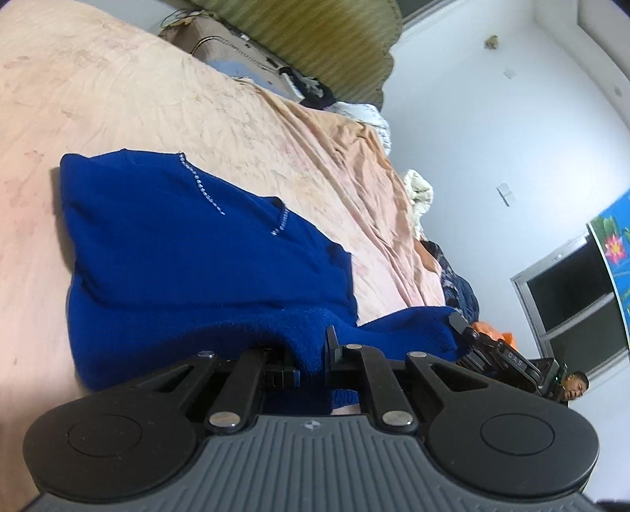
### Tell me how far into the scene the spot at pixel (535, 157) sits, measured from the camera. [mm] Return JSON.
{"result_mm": 1742}

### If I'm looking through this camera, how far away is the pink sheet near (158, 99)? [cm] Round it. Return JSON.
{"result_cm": 39}

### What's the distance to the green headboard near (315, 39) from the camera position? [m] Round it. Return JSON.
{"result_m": 1.38}

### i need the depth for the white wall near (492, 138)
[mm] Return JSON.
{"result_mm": 1923}

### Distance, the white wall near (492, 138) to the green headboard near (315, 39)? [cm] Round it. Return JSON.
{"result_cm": 159}

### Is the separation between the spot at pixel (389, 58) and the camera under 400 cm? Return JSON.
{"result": true}

